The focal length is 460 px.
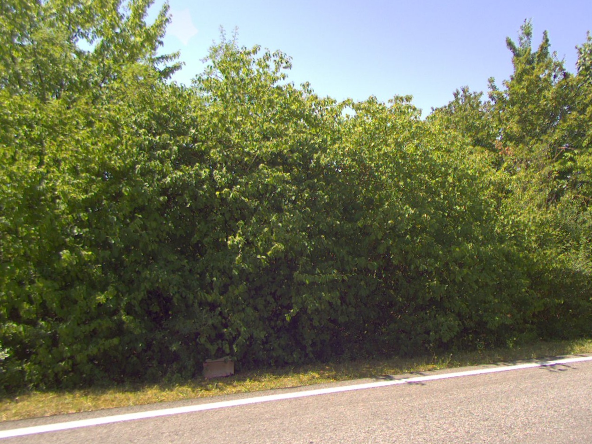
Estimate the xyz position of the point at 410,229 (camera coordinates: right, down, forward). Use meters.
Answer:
(2.06, 0.13, 8.33)

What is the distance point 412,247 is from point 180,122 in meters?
3.90

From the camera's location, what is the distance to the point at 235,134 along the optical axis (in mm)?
6118

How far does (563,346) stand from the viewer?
7444mm

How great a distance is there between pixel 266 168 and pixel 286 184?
376mm

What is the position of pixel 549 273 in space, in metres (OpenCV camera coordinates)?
(5.30, 1.03, 9.57)

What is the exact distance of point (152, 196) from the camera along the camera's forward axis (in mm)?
5784

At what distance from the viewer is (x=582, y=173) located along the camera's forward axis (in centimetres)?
1140

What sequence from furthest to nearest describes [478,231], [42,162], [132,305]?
[478,231], [42,162], [132,305]

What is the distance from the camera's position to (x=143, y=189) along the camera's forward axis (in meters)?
5.85

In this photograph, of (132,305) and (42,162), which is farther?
(42,162)

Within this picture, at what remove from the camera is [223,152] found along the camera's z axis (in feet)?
21.8

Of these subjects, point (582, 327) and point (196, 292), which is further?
point (582, 327)

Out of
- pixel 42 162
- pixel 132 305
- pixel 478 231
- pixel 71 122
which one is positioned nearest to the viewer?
pixel 132 305

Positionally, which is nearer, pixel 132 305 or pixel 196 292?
pixel 132 305

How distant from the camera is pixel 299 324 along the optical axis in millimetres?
7191

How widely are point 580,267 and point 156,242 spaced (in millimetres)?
8979

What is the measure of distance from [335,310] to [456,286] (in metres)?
2.58

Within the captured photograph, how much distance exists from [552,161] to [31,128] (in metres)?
11.4

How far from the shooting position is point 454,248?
6.89m

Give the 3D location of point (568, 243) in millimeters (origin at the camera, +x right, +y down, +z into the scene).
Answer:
(6775, 514, 11397)

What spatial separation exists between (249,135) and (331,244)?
1896mm

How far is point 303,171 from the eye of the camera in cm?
717
